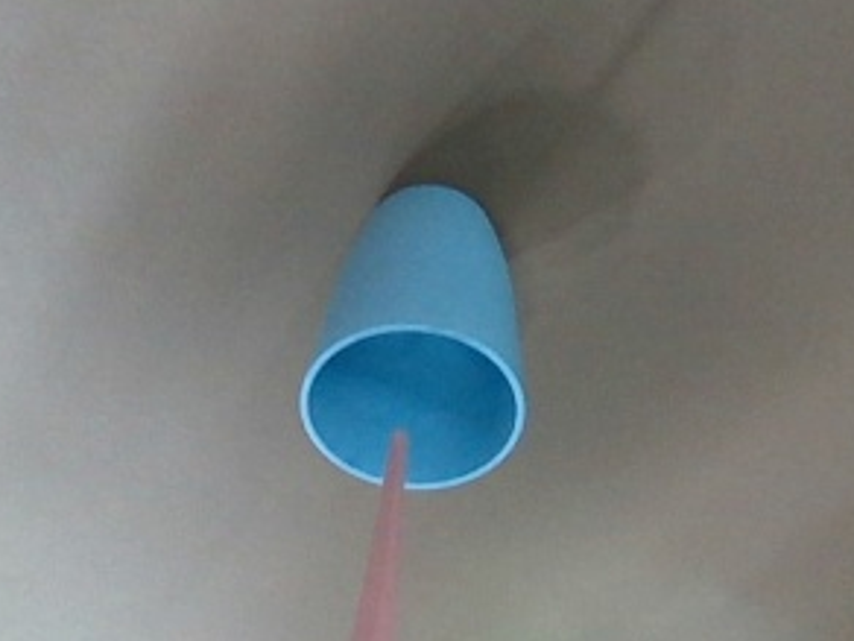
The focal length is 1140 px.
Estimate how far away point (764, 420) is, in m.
0.520
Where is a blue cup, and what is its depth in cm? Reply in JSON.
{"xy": [431, 390], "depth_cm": 43.5}
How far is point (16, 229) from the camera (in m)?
0.473
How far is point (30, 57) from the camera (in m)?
0.422
